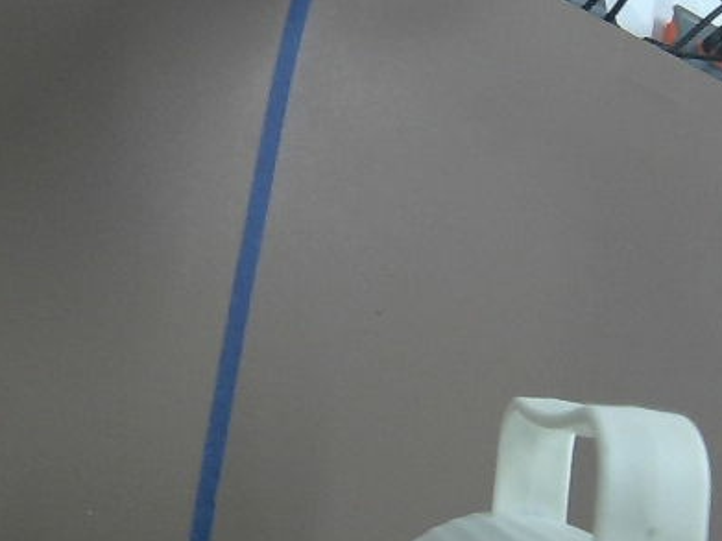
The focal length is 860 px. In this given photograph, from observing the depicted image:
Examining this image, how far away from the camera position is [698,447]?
6.74 inches

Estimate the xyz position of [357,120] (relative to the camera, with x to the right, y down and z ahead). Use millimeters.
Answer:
(-2, -76, 446)

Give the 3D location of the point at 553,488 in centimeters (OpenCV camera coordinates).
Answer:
(4.8, 5.5, 21.6)

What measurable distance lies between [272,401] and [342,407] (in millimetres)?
37

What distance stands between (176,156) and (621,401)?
0.293m

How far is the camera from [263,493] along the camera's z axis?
1.288ft

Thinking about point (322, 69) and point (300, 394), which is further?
point (322, 69)

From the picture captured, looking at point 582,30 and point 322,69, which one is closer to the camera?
point 322,69

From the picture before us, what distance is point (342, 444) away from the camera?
41.6cm

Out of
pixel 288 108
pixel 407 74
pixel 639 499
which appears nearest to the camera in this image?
pixel 639 499

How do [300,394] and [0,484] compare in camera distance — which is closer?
[0,484]

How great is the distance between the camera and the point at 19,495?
13.45 inches

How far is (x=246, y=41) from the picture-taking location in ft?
1.383

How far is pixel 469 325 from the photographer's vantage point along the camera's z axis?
1.516 ft

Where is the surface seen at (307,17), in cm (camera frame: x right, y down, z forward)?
(-2.7, -12.6, 43.9)

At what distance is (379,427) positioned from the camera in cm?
42.7

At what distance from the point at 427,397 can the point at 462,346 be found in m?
0.036

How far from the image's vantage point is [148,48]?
1.303ft

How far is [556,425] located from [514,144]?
12.66 inches

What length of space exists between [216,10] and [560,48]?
212 millimetres

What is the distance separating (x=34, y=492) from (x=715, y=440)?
0.407m

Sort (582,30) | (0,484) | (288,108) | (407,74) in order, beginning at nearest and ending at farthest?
1. (0,484)
2. (288,108)
3. (407,74)
4. (582,30)

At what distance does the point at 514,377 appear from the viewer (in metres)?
0.472
